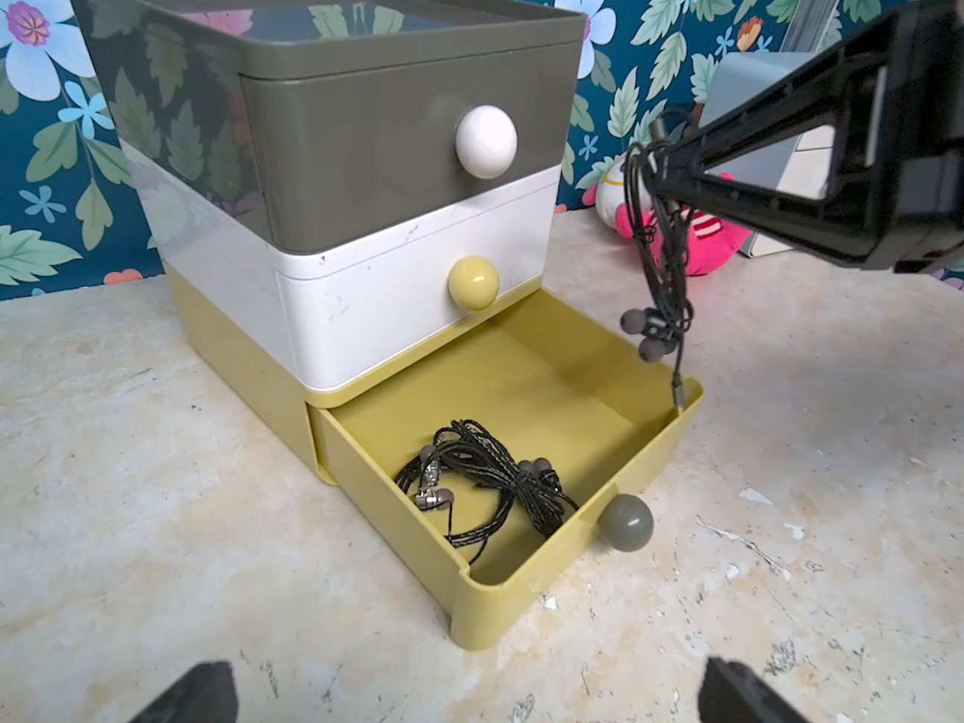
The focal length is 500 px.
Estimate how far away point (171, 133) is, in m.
0.238
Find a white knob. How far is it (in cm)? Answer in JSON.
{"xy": [488, 128], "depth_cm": 22.3}
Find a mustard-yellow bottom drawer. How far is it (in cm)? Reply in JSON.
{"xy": [562, 389], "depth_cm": 37.9}
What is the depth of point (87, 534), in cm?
27.8
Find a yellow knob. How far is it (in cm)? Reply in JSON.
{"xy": [473, 283], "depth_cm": 27.2}
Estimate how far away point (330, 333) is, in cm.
23.8
